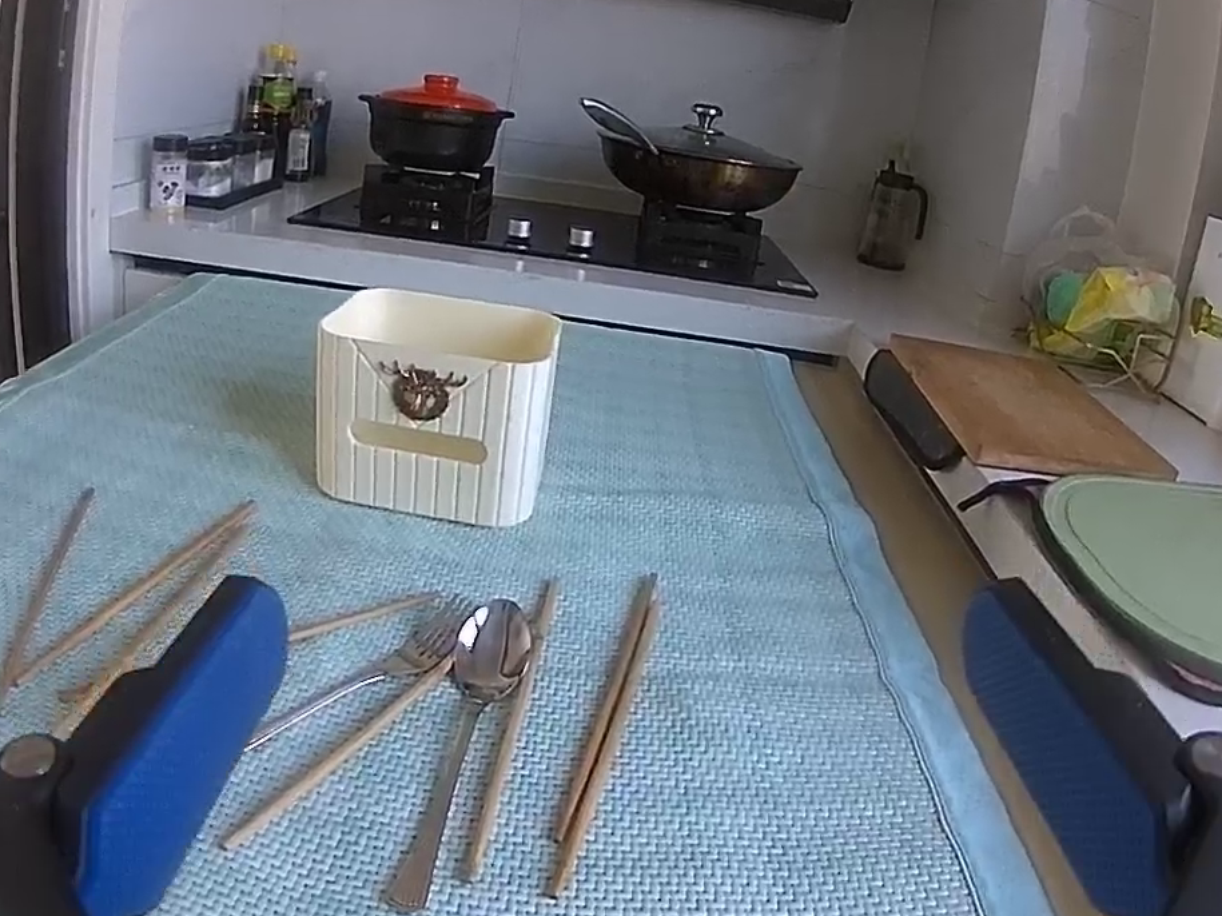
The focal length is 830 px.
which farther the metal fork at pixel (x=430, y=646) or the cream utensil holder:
the cream utensil holder
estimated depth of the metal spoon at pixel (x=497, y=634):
16.5 inches
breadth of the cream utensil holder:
6.3 inches
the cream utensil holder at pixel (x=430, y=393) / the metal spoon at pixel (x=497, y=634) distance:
6.9 inches
